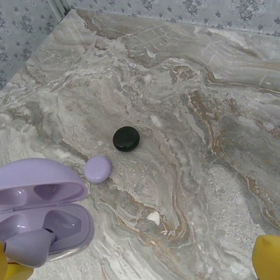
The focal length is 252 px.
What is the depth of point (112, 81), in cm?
55.0
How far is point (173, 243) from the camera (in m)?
0.364
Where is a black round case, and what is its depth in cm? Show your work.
Pixel: (126, 138)
Opposite edges: (112, 139), (140, 139)
Span in pixels = 140 - 112 = 28 px
Actual span ≈ 4.9 cm
Depth = focal length · actual span / span in pixels = 252 · 4.9 / 28 = 44.1 cm
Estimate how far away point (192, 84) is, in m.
0.485
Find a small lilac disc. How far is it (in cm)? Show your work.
Pixel: (98, 168)
Opposite edges: (84, 169), (112, 169)
Span in pixels = 112 - 84 = 28 px
Actual span ≈ 5.0 cm
Depth = focal length · actual span / span in pixels = 252 · 5.0 / 28 = 45.0 cm
